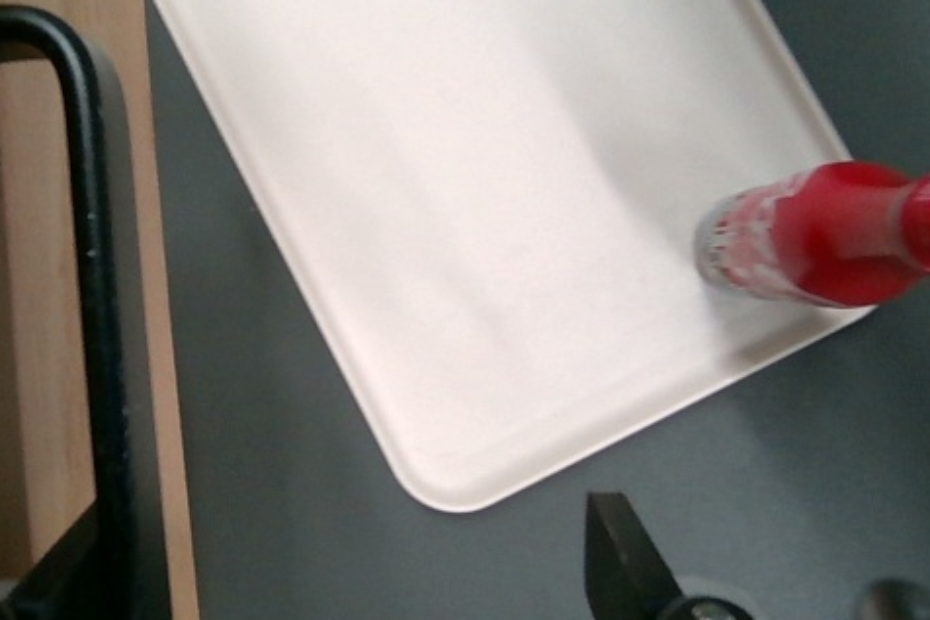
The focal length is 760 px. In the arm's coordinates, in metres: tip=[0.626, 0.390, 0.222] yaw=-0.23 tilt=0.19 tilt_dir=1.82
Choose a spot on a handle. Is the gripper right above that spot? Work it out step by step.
Handle: at (100, 347)
Where the gripper would land: (431, 368)
Offset right in the picture ≈ -0.037 m
Offset up in the picture ≈ 0.035 m
Picture right, in the arm's axes = (cos(yaw), sin(yaw)) = (cos(-0.23), sin(-0.23)) = (0.974, -0.228)
Picture up, in the arm's axes = (-sin(yaw), cos(yaw)) = (0.228, 0.974)
Move = offset right × picture right + offset up × picture up = -0.037 × (0.974, -0.228) + 0.035 × (0.228, 0.974) = (-0.028, 0.043) m
New position = tip + move = (0.626, 0.390) + (-0.028, 0.043) = (0.598, 0.433) m
Length of the move = √((-0.028)² + 0.043²) = 0.051 m
Lined up (within 0.02 m)? 0.051 ≥ 0.02, so no
